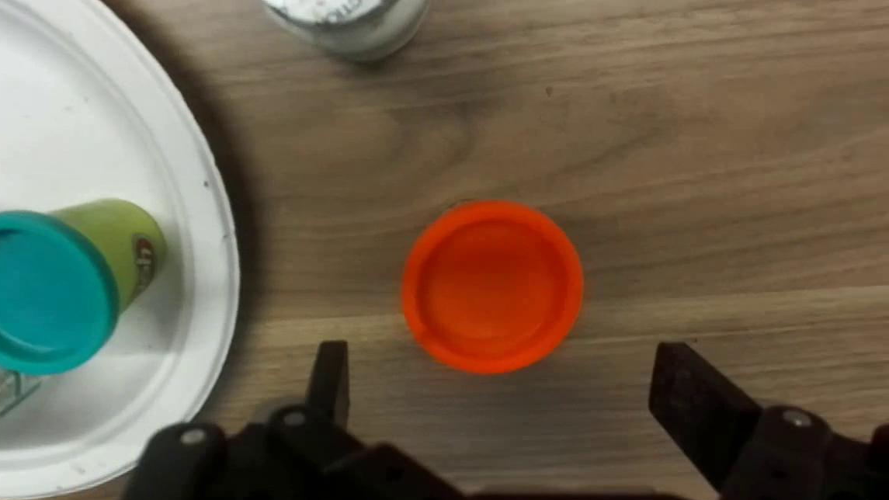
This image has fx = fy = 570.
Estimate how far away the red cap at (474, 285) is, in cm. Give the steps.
Actual span: about 5.1 cm
Edge pixels: (403, 278), (582, 296)
Span in pixels = sqrt((582 - 403)^2 + (296 - 278)^2) = 180 px
Distance from the camera = focal length * actual span / span in pixels = 570 * 5.1 / 180 = 16.1 cm
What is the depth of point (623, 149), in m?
0.20
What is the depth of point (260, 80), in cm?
19.8
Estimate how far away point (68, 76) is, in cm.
19.6
